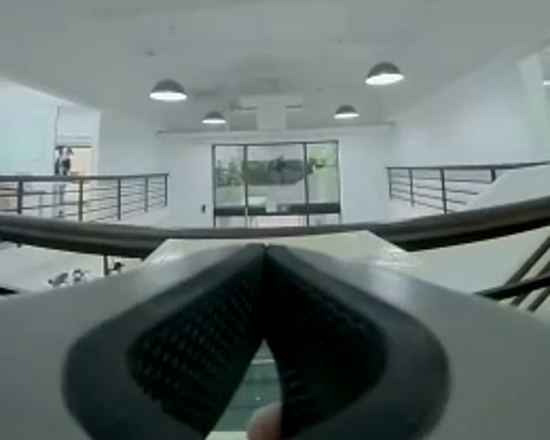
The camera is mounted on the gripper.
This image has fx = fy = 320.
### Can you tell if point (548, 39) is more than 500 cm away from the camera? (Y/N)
N

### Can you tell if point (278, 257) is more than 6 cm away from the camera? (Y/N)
Y

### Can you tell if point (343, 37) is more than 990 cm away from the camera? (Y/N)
N

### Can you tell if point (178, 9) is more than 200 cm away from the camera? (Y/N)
Y

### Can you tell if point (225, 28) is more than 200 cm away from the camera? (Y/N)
Y

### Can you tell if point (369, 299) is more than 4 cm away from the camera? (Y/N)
Y

